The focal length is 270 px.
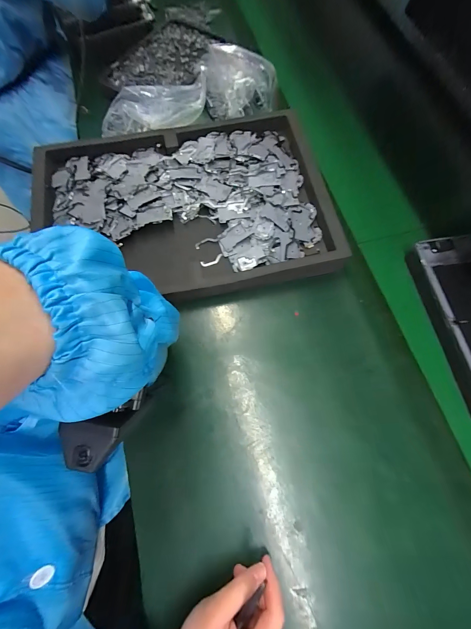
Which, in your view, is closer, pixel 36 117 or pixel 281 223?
pixel 281 223

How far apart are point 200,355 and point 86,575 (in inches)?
11.11

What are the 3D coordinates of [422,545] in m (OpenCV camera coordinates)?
(0.199, 0.245, 0.286)

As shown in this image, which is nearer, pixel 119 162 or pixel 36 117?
pixel 119 162

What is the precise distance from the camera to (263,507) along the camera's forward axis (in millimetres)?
303

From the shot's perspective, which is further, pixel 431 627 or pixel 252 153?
pixel 252 153

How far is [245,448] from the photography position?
1.056 feet

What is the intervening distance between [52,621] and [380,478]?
376 mm

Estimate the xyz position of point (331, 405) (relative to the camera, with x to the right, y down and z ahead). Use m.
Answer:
(0.123, 0.116, 0.343)

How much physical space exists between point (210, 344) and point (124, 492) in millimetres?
265

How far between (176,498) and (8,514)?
0.153m

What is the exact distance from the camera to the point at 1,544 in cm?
21.4

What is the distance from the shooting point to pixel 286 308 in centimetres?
37.5

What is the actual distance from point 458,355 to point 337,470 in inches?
8.78

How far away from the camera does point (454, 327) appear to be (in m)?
0.365

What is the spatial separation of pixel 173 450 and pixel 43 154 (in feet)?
1.578

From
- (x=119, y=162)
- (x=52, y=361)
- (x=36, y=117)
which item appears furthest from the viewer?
(x=36, y=117)

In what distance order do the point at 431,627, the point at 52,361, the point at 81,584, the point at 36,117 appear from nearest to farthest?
the point at 52,361 → the point at 431,627 → the point at 81,584 → the point at 36,117

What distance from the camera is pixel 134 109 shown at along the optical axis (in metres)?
0.425

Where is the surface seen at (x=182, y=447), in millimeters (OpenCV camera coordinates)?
(-64, 160, 323)

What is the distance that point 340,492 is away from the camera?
312mm

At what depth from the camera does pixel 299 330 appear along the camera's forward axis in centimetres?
36.8

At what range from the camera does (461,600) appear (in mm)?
270
